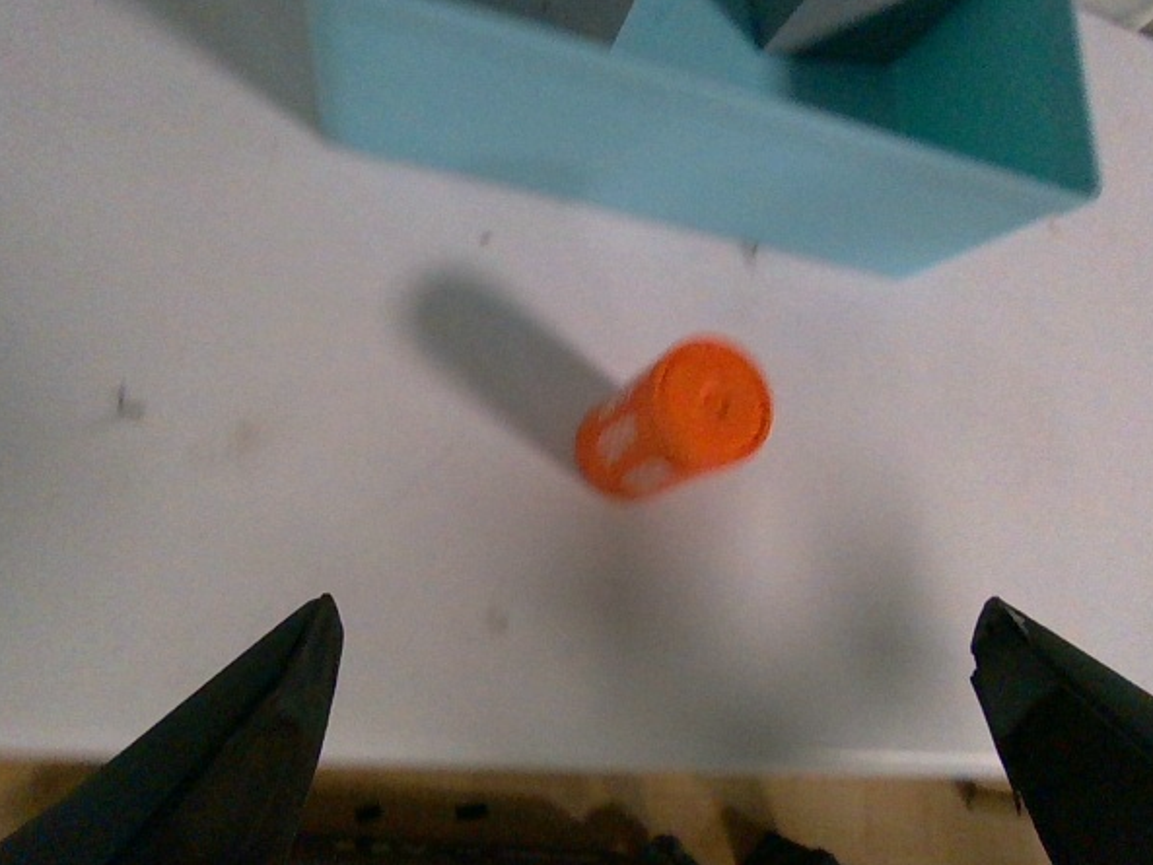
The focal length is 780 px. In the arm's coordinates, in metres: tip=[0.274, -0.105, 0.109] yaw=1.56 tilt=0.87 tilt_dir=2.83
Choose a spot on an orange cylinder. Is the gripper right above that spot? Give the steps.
Orange cylinder: pixel (679, 418)
Where the gripper would land: (401, 651)
Error right in the image ≈ 0.069 m
Error up in the image ≈ 0.072 m
Image right, in the arm's axes = (cos(yaw), sin(yaw)) = (cos(1.56), sin(1.56)) = (0.011, 1.000)
Image up, in the arm's axes = (-sin(yaw), cos(yaw)) = (-1.000, 0.011)
Move = error right · image right + error up · image up = 0.069 · (0.011, 1.000) + 0.072 · (-1.000, 0.011) = (-0.071, 0.070) m
New position = tip + move = (0.274, -0.105) + (-0.071, 0.070) = (0.203, -0.035) m
Length of the move = √((-0.071)² + 0.070²) = 0.100 m
Lined up (within 0.02 m)? 0.100 ≥ 0.02, so no
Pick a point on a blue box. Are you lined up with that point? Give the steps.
Blue box: pixel (689, 140)
Where the gripper would land: (401, 651)
Error right in the image ≈ 0.080 m
Error up in the image ≈ 0.187 m
Image right, in the arm's axes = (cos(yaw), sin(yaw)) = (cos(1.56), sin(1.56)) = (0.011, 1.000)
Image up, in the arm's axes = (-sin(yaw), cos(yaw)) = (-1.000, 0.011)
Move = error right · image right + error up · image up = 0.080 · (0.011, 1.000) + 0.187 · (-1.000, 0.011) = (-0.186, 0.082) m
New position = tip + move = (0.274, -0.105) + (-0.186, 0.082) = (0.088, -0.023) m
Length of the move = √((-0.186)² + 0.082²) = 0.203 m
Lined up (within 0.02 m)? 0.203 ≥ 0.02, so no
